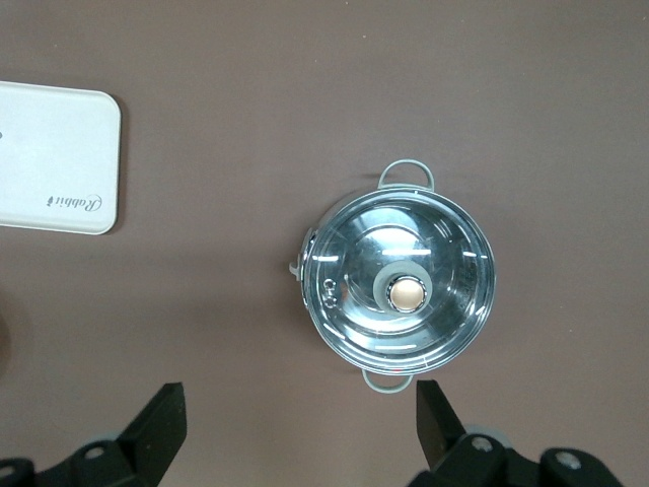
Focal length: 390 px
1. Guess how far the point at (232, 346) is from the lens. [mm] A rough figure will do.
643 mm
2. Tell me how far into the scene the point at (605, 267) sits, measured from the camera. [mm] A rough figure will do.
619 mm
3. From the camera's point of view, is the point at (24, 363) or the point at (432, 438) farther away?
The point at (24, 363)
4. What's the distance from my viewpoint to the point at (195, 62) (mm)? A rough figure will do.
594 mm
5. How far is the point at (605, 267) to the point at (195, 62) (mm)? A rough figure will do.
717 mm
